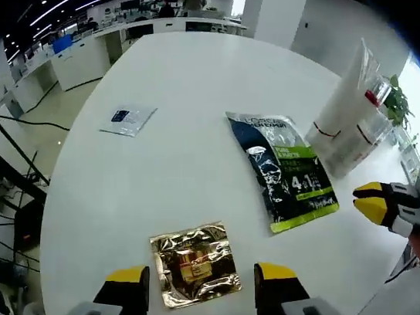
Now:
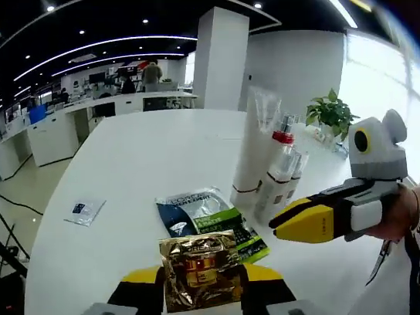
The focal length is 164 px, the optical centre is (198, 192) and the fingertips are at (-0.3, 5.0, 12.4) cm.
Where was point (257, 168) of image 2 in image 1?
[342, 117]
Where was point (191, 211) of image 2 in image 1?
[269, 137]
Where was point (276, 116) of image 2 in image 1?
[371, 77]
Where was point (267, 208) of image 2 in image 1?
[346, 162]
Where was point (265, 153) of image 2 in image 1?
[354, 106]
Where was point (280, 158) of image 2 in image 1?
[373, 119]
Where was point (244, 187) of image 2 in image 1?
[327, 129]
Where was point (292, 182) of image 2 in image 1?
[373, 146]
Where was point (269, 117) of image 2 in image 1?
[365, 76]
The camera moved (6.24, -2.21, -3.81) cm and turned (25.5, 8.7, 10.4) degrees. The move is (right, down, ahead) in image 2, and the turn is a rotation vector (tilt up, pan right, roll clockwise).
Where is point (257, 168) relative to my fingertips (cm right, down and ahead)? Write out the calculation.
Match in image 1: (342, 117)
Lens distortion: too large to triangulate
Depth by eye ≈ 22.6 cm
Right of the camera ≈ 8.6 cm
Down from the camera ≈ -3.5 cm
Offset = (right, down, depth) - fingertips = (8.6, -3.5, 22.6) - (-0.3, 5.0, 12.4) = (8.9, -8.5, 10.2) cm
Between the fingers? no
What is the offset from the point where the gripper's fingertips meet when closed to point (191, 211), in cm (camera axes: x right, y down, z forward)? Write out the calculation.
Match in image 1: (269, 137)
Lens distortion: too large to triangulate
Depth by eye ≈ 24.2 cm
Right of the camera = (x - centre x) · depth / focal length = (191 - 198) · 24.2 / 164 = -1.0 cm
Down from the camera = (y - centre y) · depth / focal length = (211 - 192) · 24.2 / 164 = 2.8 cm
Offset = (right, down, depth) - fingertips = (-1.0, 2.8, 24.2) - (-0.3, 5.0, 12.4) = (-0.7, -2.2, 11.8) cm
Between the fingers? no
